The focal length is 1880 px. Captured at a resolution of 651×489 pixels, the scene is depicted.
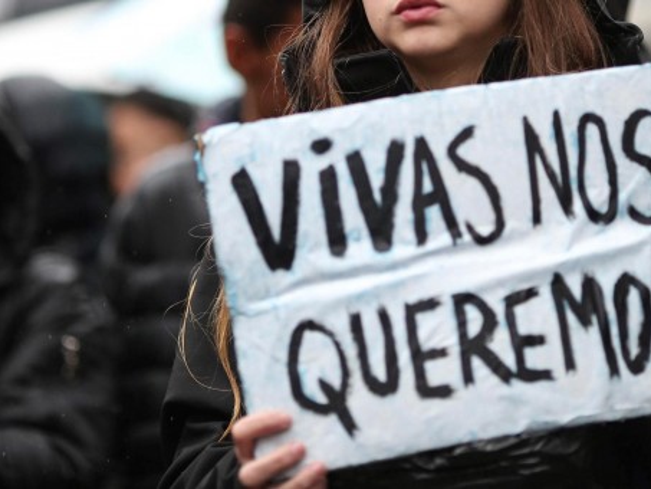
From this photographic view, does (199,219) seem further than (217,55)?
No

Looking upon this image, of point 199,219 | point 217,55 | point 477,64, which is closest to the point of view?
point 477,64

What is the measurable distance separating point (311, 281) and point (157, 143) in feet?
20.0

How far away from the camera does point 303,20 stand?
354 centimetres

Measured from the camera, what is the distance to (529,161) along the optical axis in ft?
9.51

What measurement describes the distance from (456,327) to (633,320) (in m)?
0.27

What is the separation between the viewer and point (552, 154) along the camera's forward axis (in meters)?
2.90

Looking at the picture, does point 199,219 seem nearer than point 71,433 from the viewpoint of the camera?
No

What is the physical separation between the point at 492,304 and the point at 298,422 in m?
0.35

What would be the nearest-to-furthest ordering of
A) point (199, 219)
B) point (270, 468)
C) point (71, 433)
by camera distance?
point (270, 468) → point (71, 433) → point (199, 219)

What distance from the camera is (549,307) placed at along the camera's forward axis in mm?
2871

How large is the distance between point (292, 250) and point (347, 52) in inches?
27.4

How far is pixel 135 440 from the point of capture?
5913 millimetres

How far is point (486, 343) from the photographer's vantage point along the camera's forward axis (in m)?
2.84

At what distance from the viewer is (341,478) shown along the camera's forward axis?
289 cm

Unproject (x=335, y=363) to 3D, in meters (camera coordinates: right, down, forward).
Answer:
(0.02, 0.18, 2.81)

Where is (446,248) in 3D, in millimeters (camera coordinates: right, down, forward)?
(184, 5, 2875)

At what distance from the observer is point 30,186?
531 centimetres

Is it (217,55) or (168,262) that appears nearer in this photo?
(168,262)

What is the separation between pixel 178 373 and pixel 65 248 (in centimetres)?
457

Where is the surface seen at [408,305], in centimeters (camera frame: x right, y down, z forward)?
(13, 9, 285)

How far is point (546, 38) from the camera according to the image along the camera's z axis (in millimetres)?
3254

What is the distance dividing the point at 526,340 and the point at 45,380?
2169 mm
